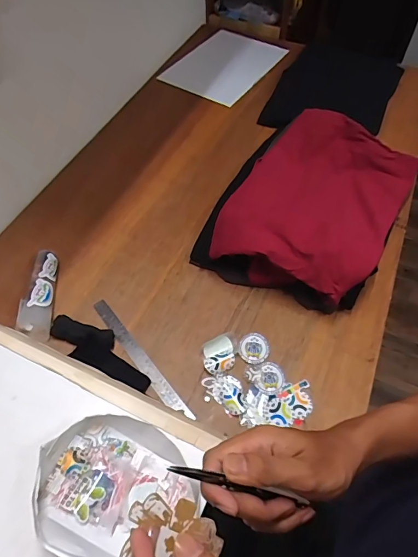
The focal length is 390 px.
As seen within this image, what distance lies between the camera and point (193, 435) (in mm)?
545

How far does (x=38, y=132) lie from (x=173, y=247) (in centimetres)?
47.9

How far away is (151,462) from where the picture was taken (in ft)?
1.687

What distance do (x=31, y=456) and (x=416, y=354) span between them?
1.581 m

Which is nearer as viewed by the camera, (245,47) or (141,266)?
(141,266)

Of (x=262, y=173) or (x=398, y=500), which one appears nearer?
(x=398, y=500)

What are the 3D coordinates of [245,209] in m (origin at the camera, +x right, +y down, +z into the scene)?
(0.081, -0.152, 0.873)

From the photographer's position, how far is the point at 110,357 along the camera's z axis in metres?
0.773

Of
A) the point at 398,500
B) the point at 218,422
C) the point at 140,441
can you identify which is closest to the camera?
the point at 398,500

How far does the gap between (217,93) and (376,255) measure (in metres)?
1.163

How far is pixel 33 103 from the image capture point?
0.967m

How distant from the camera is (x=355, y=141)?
0.999 meters

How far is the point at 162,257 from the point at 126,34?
0.840m

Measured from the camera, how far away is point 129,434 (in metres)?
0.534

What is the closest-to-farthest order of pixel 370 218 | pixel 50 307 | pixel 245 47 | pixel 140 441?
pixel 140 441, pixel 50 307, pixel 370 218, pixel 245 47

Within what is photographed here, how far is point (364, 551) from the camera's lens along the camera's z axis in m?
0.396

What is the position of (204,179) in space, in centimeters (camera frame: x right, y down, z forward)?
(-1.1, -26.8, 106.1)

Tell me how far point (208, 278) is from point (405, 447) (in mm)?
580

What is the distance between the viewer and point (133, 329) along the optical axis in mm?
806

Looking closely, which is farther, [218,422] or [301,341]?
[301,341]

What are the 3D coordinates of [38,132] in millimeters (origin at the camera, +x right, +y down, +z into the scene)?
(-442, -377, 1019)

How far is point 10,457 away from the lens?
0.517m

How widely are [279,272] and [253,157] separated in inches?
17.37
